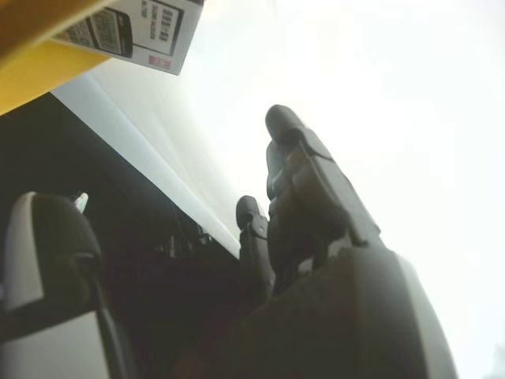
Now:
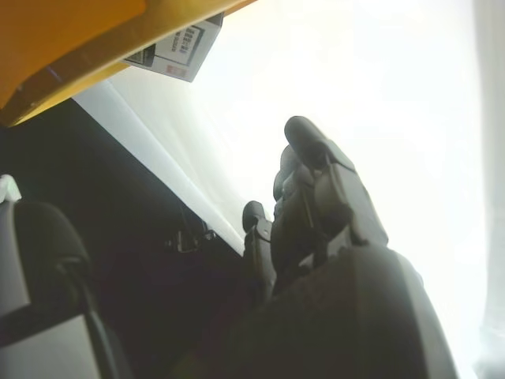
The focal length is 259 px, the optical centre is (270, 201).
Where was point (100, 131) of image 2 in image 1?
[84, 130]
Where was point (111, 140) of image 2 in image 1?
[97, 140]
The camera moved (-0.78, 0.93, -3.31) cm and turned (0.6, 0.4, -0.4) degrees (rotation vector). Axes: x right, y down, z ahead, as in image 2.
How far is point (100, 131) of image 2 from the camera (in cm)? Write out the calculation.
In image 1: (84, 130)
Lens distortion: small
Corrected for the turn = (84, 130) rotated by (-0.6, -0.4, 0.4) degrees = (82, 131)
Shift in x = 82 - 100 = -18 px
Pixels from centre = 82 - 270 = -188 px
Depth = (focal length · move right - pixels from centre · move ahead) / shift = (259 · (-0.78) - (-188) · (-3.31)) / (-18) = (-202.02 - 622.28) / (-18) = -824.3 / (-18) = 45.8 cm
